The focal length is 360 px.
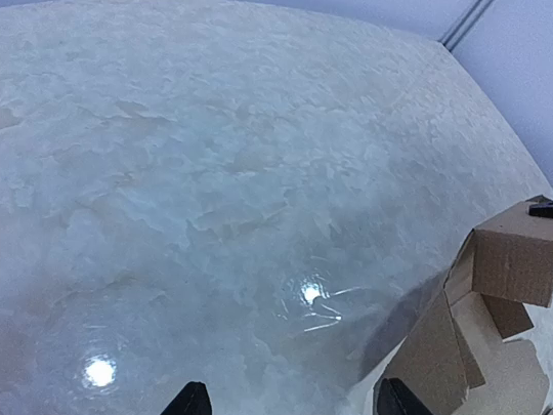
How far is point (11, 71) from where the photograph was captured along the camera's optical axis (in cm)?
24.5

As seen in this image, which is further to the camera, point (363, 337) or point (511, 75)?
point (511, 75)

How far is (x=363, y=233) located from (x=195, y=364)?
0.170m

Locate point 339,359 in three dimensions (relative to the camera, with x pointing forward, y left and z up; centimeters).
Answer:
(22.4, -4.1, -10.1)

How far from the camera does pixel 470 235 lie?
0.203m

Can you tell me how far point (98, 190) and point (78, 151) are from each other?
0.038m

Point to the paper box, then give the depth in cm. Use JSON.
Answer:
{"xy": [513, 262], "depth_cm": 18.3}

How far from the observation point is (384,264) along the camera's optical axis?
281 mm

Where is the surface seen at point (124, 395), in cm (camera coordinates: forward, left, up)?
(16.6, 8.3, -10.1)

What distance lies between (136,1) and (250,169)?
0.268m

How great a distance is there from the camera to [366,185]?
0.324 metres

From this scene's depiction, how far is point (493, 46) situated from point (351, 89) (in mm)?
510

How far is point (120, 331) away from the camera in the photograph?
0.184 meters

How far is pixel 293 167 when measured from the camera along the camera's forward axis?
30.1 centimetres

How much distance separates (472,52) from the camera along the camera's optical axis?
27.46 inches

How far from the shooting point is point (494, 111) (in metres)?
0.590

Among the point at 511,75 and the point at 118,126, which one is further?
the point at 511,75

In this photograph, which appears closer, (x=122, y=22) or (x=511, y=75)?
(x=122, y=22)
